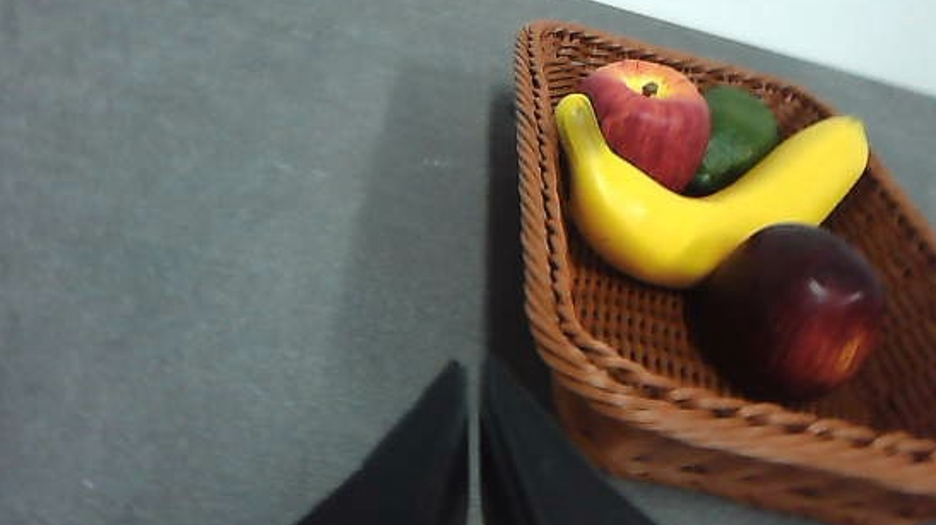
Relative to my gripper, is the plum on the left or the right? Reply in plain English.

From the hand's current position, the plum is to the right.

How far is the banana displaced sideways from the gripper fingers? Round it. Reply in plain English.

Seen from the wrist camera, the banana is offset from the fingertips by 9 centimetres to the right.

How much must you move, and which ways, to put your fingers on the wicker basket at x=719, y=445? Round it. Reply in plain English.

The gripper-frame move from the fingertips to the wicker basket is 7 centimetres to the right, 7 centimetres down and 7 centimetres forward.

Does the red apple lie left or right of the jaws? Reply in plain English.

Relative to the end effector, the red apple falls on the right.

How long is a straight line from the fingertips to the green fruit? Round it. Reply in plain English.

Measured from the fingertips, the green fruit is 31 centimetres away.

